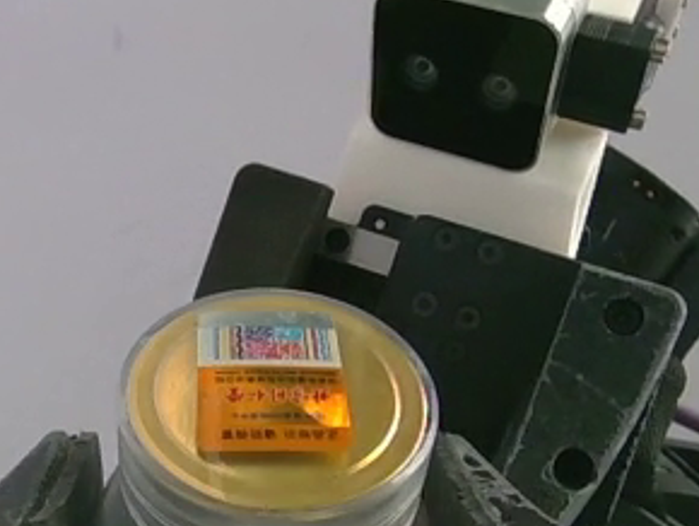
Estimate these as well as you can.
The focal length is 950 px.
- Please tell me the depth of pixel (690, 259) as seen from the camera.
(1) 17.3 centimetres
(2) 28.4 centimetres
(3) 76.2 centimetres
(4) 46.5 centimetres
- 2
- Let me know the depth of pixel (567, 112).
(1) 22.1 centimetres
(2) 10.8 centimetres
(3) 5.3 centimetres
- 1
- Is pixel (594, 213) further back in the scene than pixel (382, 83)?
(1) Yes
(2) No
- 1
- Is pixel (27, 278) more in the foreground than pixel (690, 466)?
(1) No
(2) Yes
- 1
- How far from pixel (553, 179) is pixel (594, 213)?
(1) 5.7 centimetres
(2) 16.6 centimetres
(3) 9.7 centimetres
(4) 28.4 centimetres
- 1
